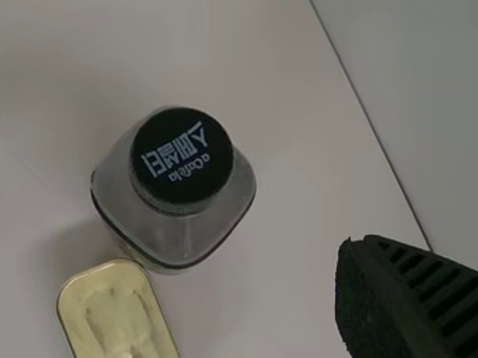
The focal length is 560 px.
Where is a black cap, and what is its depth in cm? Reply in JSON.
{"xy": [181, 153], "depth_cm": 20.8}
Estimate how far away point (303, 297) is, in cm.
36.8
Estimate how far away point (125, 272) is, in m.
0.312
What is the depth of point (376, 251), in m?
0.105
